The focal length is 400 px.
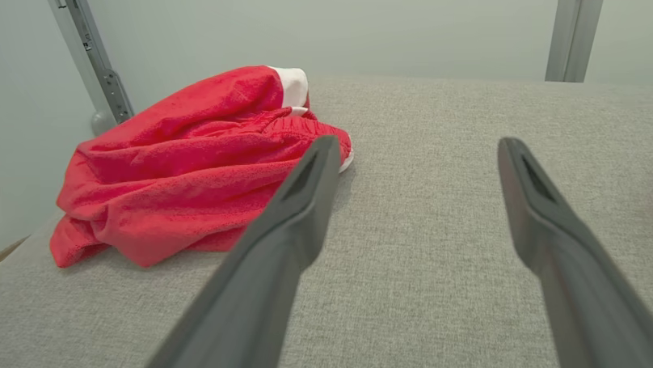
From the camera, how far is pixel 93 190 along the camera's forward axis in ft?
0.901

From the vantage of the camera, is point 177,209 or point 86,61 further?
point 86,61

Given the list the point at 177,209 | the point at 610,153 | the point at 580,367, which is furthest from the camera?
the point at 610,153

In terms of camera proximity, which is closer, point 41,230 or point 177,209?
point 177,209

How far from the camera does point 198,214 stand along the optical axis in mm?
264

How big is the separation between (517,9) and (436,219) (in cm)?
55.8

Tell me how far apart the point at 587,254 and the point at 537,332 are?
16.2 centimetres

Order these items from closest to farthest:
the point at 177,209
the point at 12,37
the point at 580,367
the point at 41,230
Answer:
the point at 580,367 → the point at 177,209 → the point at 41,230 → the point at 12,37

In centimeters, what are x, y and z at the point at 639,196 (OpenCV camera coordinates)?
(22.3, 1.2, 24.9)

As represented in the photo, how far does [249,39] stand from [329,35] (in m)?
0.171

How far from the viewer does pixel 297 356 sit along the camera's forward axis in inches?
8.67

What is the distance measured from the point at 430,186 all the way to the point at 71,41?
2.216 ft

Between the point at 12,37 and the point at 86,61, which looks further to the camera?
the point at 86,61

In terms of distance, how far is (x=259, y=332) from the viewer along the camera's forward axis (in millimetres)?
69

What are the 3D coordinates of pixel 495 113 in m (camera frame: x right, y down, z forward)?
(0.165, -0.068, 0.363)

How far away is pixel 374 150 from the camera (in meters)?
0.339

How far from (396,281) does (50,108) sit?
66.9cm

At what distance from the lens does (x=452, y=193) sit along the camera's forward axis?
282 mm

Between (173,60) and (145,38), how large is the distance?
71 millimetres

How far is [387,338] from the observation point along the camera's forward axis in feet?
0.711

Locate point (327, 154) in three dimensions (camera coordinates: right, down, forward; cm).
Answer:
(0.0, -0.7, 9.8)

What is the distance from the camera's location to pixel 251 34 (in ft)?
2.655

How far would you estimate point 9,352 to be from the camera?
0.829 feet
